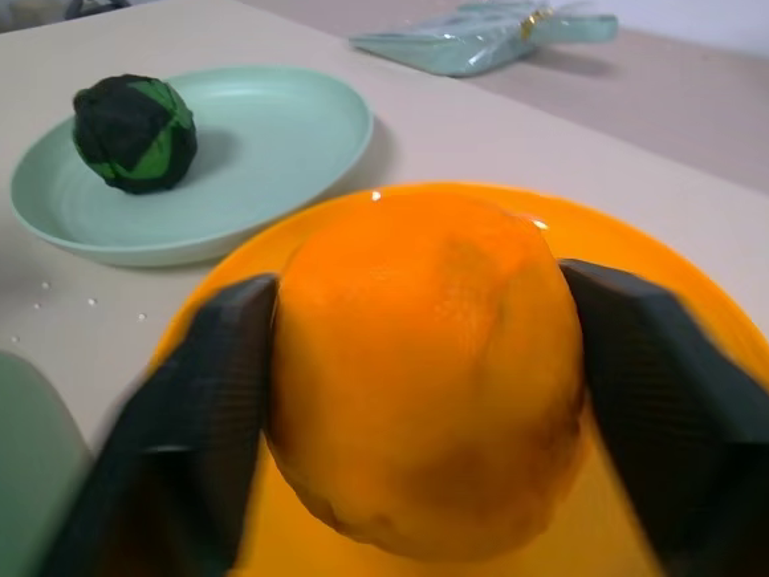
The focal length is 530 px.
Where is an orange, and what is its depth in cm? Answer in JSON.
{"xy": [424, 431], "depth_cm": 7.3}
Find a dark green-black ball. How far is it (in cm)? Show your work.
Position in the image: (135, 129)
Opposite edges: (135, 76), (135, 192)
Size in pixels = 192 - 76 = 116 px
Physical size ≈ 6.0 cm
Distance from the camera = focal length * physical size / size in pixels = 530 * 6.0 / 116 = 27.4 cm
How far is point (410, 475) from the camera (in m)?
0.07
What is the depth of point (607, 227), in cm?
21.5
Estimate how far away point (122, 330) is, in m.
0.21
